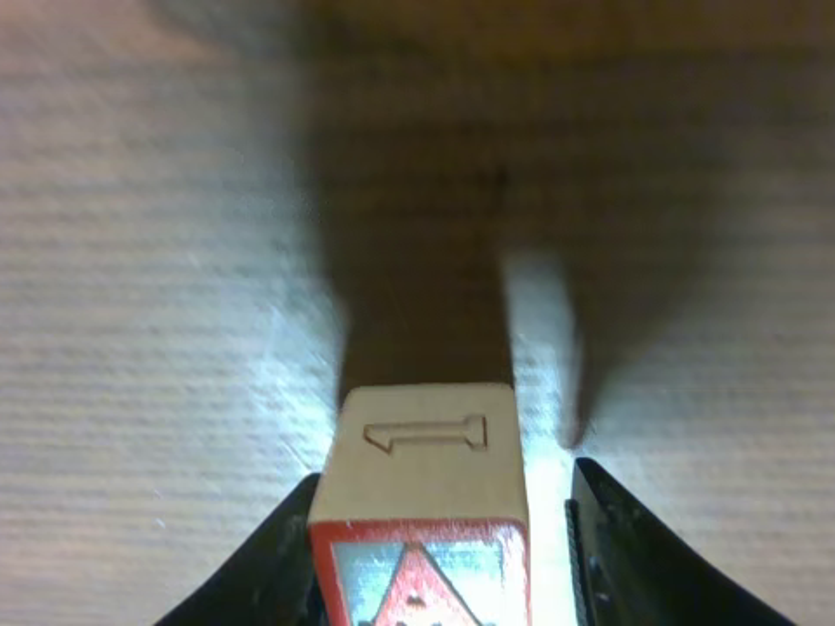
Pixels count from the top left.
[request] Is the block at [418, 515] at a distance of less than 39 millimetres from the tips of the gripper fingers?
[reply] Yep
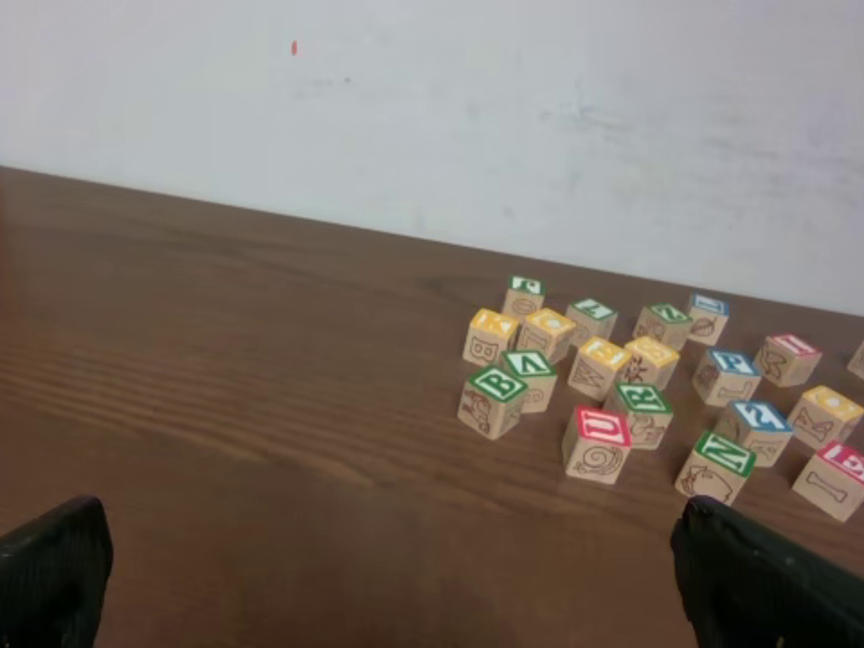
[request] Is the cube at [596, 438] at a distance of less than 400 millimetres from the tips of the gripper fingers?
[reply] Yep
